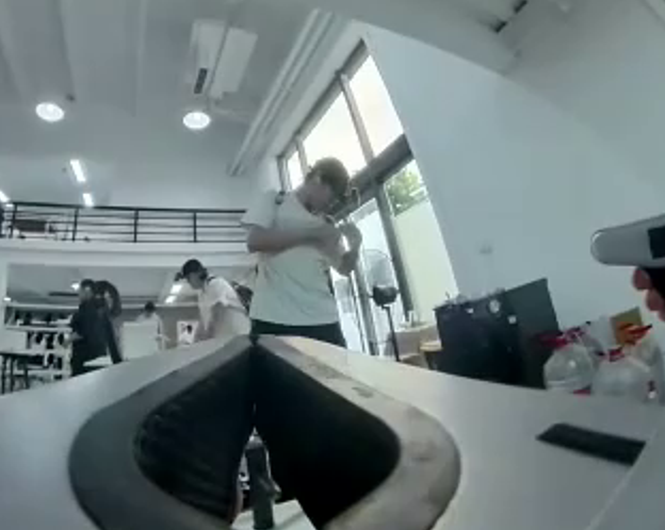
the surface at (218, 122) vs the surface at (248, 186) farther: surface at (248, 186)
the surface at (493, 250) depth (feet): 9
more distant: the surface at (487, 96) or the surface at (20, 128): surface at (20, 128)
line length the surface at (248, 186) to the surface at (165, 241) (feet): 8
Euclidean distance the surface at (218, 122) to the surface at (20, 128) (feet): 16
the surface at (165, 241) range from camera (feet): 21
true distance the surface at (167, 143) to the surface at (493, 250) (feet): 23
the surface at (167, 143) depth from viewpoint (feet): 21
